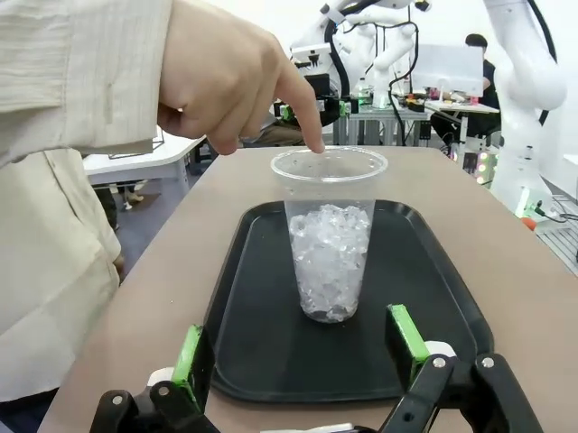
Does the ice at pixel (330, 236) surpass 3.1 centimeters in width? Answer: Yes
